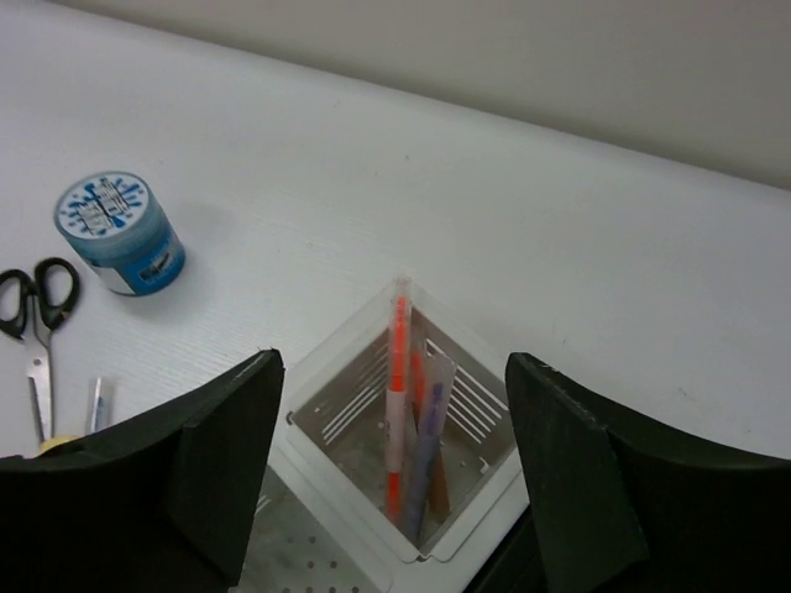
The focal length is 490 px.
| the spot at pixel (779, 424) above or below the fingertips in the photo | Below |
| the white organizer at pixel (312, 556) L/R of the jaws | Left |
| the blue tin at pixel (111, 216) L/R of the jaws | Left |
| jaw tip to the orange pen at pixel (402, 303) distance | 6.6 centimetres |
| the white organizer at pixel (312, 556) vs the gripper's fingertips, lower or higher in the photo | Lower |
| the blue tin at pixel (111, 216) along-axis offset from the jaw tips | 16.8 centimetres |
